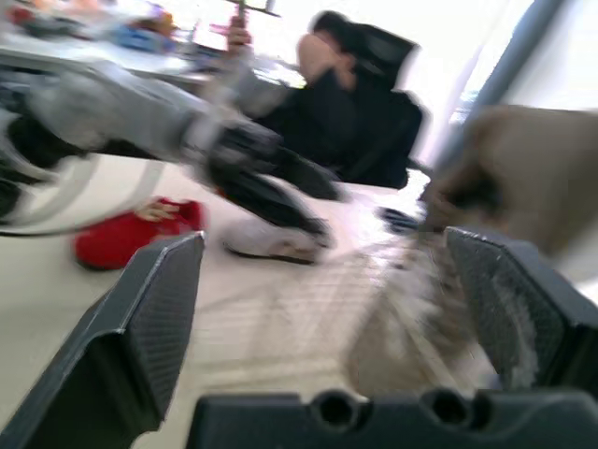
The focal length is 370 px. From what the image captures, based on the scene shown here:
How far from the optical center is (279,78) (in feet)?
0.979

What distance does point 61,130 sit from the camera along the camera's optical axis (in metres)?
0.307

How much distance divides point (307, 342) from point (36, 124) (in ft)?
1.167

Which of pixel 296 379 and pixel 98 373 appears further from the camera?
pixel 296 379

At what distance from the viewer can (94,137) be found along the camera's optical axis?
319 mm

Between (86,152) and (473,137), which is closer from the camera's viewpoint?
(473,137)

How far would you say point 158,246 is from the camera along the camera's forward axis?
0.082 m

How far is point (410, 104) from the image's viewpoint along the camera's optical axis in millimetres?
1008

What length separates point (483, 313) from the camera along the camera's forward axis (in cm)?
8.4

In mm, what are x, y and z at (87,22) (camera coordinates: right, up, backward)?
(-665, 624, -1136)

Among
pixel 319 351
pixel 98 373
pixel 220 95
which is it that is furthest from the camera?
pixel 319 351

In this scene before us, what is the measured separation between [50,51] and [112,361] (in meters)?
1.179

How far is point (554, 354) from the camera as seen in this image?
62 mm

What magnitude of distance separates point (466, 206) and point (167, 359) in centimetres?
20.7

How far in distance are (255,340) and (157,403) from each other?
371 millimetres

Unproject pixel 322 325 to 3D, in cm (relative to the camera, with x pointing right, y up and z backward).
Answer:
(3.0, -13.4, -48.0)

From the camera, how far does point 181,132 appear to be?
30.2 centimetres

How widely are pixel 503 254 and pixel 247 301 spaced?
0.421 metres

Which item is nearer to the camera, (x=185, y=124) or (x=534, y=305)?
(x=534, y=305)

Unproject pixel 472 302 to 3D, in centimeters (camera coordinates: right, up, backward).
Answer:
(4.3, -2.0, -9.0)

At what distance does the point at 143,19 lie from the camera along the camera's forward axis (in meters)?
1.220

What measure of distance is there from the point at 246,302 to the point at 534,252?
42.3cm

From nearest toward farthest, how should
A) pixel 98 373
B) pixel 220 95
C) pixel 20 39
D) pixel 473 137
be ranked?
pixel 98 373 → pixel 473 137 → pixel 220 95 → pixel 20 39
